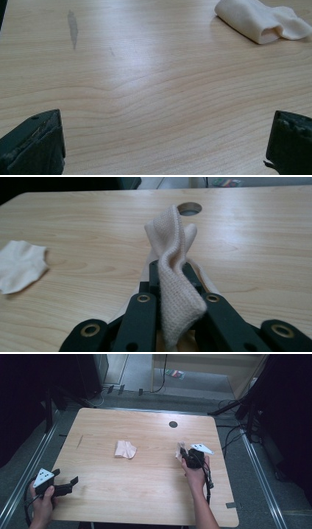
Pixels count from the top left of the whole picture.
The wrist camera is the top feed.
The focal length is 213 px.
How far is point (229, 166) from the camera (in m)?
0.129
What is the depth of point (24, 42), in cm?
20.1
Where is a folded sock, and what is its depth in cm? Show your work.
Location: (261, 19)
Edge pixels: (215, 8), (308, 35)
Apparent size = sqrt((308 - 215)^2 + (35 - 8)^2) = 97 px
True size: about 11.2 cm
Depth = focal length * true size / apparent size = 213 * 11.2 / 97 = 24.6 cm
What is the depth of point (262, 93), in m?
0.178
